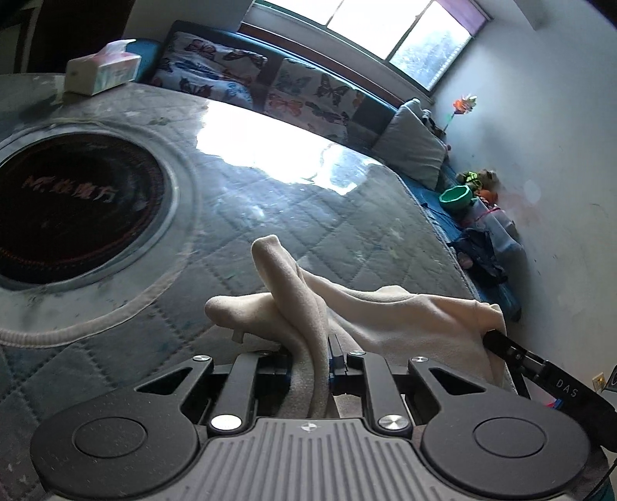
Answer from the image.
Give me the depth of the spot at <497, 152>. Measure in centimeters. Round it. Looks like 183 cm.
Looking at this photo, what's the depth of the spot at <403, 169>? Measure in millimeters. Roughly 1986 mm.
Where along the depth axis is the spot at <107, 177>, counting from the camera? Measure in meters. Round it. I'd say 0.23 m.
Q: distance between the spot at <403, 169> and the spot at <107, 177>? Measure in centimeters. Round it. Just about 209 cm.
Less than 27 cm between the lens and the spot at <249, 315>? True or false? True
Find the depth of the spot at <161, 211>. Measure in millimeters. The spot at <161, 211> sits about 241 mm away.
